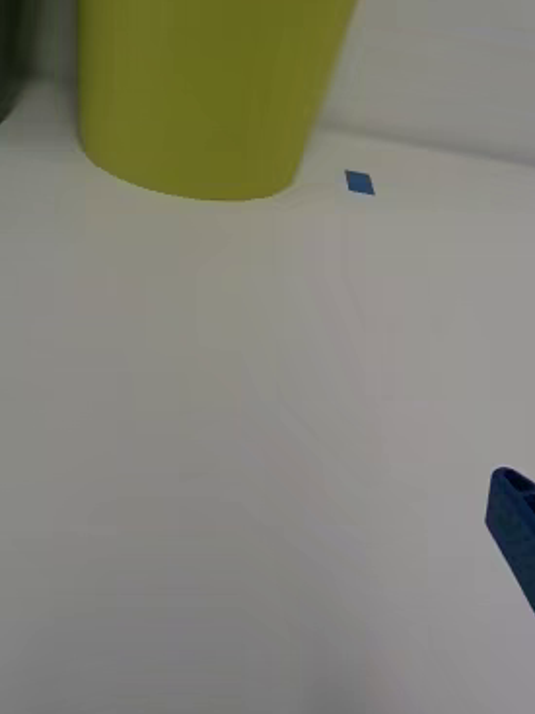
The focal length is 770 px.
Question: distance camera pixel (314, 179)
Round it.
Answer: 55 centimetres

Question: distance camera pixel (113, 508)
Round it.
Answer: 27 centimetres

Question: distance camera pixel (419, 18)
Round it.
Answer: 59 centimetres

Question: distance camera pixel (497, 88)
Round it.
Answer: 63 centimetres

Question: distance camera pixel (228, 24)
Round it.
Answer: 41 centimetres

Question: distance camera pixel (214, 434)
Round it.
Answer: 31 centimetres

